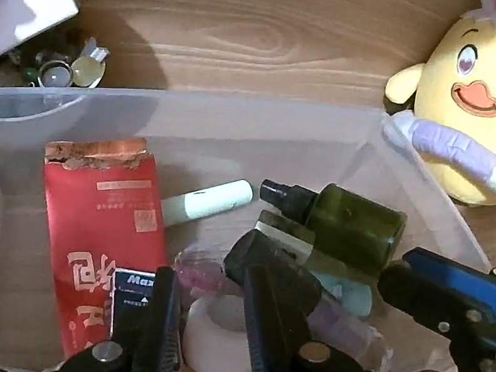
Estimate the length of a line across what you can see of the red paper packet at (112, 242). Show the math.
Real size: about 5.4 cm
Endpoints: (49, 251), (165, 236)
Apparent size = sqrt((165 - 49)^2 + (251 - 236)^2) = 117 px
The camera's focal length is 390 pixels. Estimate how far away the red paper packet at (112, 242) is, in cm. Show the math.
Depth = focal length * real size / apparent size = 390 * 5.4 / 117 = 18.0 cm
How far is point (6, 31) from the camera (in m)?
0.17
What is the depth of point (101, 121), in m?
0.19
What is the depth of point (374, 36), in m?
0.32
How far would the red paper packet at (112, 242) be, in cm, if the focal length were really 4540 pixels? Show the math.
Depth = focal length * real size / apparent size = 4540 * 5.4 / 117 = 209.5 cm
